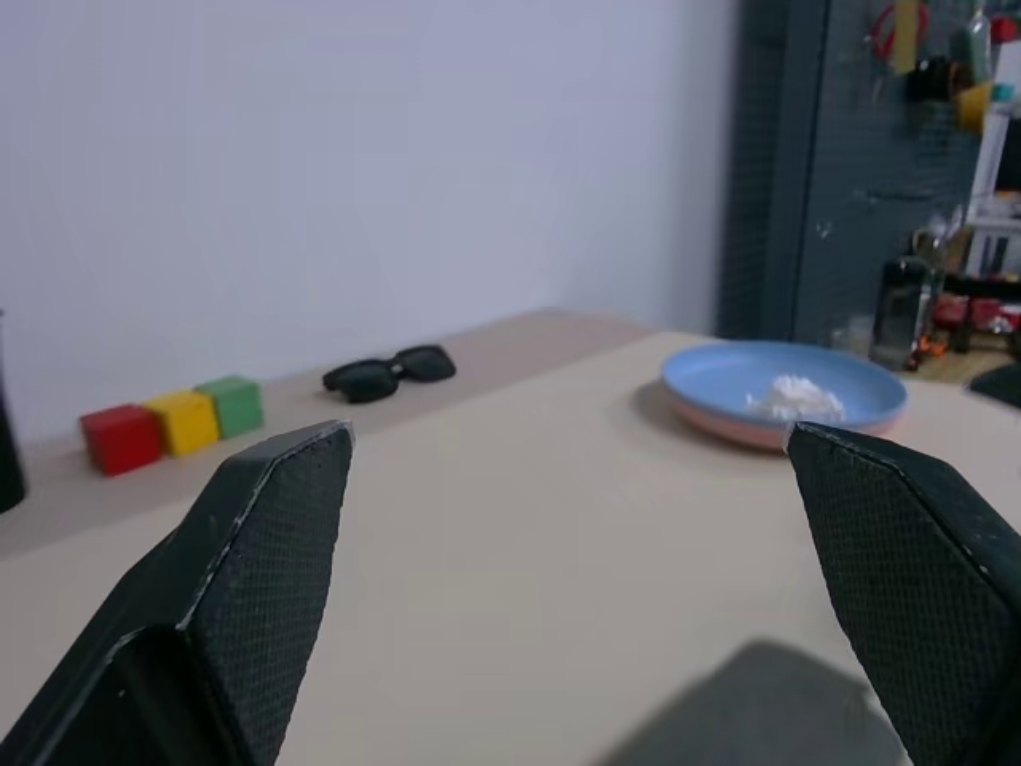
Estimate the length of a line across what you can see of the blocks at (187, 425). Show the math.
True span ~ 5.0 cm
Opposite edges: (174, 393), (197, 450)
Span in the image = sqrt((197 - 174)**2 + (450 - 393)**2) = 61 px
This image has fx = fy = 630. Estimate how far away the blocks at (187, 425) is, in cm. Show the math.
Distance from the camera = focal length * true span / span in the image = 630 * 5.0 / 61 = 51.6 cm
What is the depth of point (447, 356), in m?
0.659
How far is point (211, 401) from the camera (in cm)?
51.4
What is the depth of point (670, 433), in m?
0.497
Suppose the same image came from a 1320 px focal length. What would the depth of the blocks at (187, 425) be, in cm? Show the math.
Distance from the camera = focal length * true span / span in the image = 1320 * 5.0 / 61 = 108.2 cm
